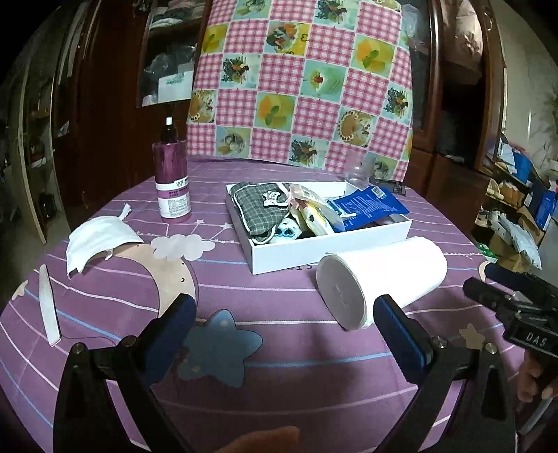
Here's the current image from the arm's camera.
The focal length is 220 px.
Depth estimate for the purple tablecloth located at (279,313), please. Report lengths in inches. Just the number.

7.9

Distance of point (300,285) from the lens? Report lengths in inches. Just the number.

9.2

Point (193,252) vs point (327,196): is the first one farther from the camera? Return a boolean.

false

